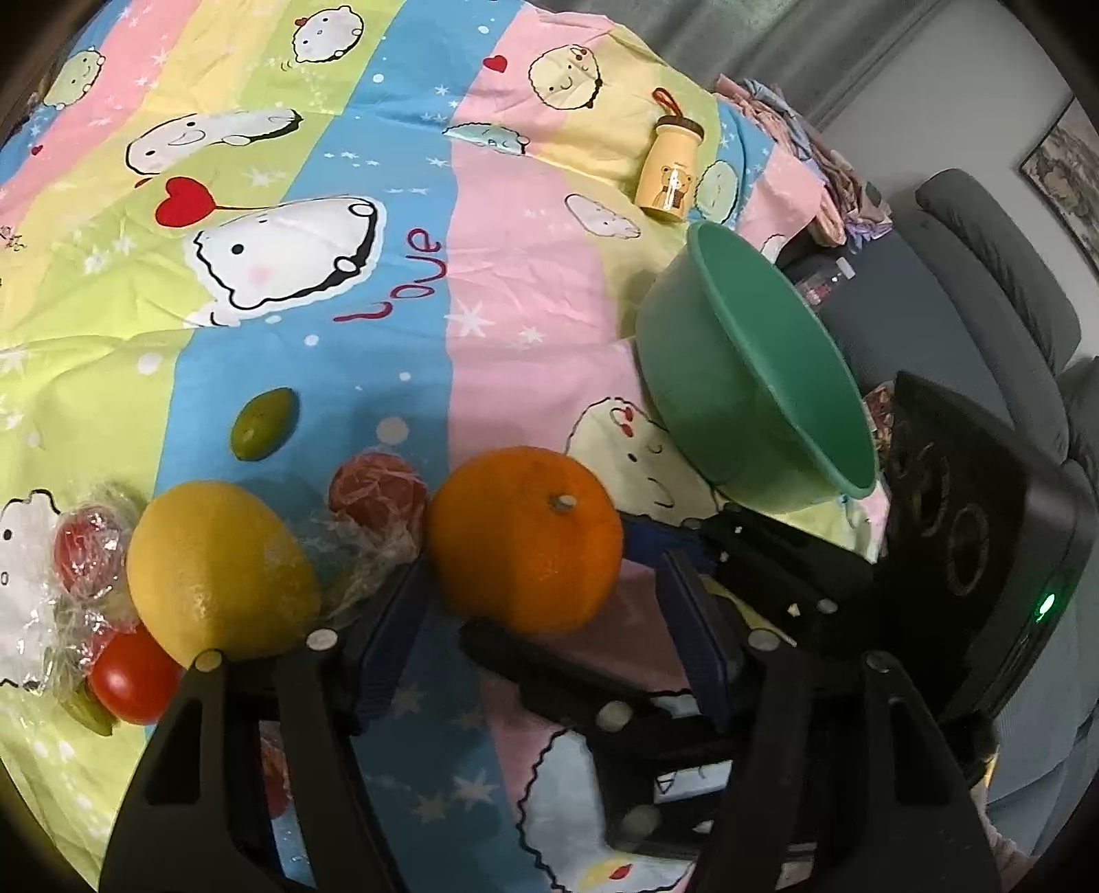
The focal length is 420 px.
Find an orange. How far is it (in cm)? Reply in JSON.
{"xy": [524, 532], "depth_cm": 11.4}
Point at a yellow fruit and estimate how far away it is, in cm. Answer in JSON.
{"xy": [219, 575], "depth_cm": 7.0}
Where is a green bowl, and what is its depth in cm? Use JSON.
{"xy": [749, 385], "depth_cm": 17.2}
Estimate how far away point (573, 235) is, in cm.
31.4
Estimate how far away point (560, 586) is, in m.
0.113
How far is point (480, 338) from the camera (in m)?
0.201
